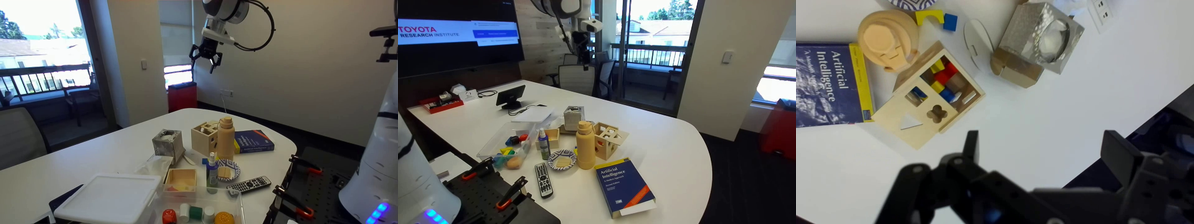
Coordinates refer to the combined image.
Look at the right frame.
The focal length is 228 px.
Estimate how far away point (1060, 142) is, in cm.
80.1
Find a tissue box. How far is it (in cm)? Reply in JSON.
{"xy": [1035, 37], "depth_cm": 45.8}
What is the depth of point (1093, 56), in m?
0.69
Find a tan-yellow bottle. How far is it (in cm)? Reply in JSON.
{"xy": [886, 40], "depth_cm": 31.8}
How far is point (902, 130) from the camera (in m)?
0.51
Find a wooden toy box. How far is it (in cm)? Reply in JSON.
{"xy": [920, 66], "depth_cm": 45.5}
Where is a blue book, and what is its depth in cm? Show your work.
Position in the image: (827, 84)
Endpoints: (835, 43), (835, 124)
Span in the image = 124 - 43 = 81 px
True span: about 17.8 cm
Depth = focal length * true span / span in the image = 228 * 17.8 / 81 = 50.1 cm
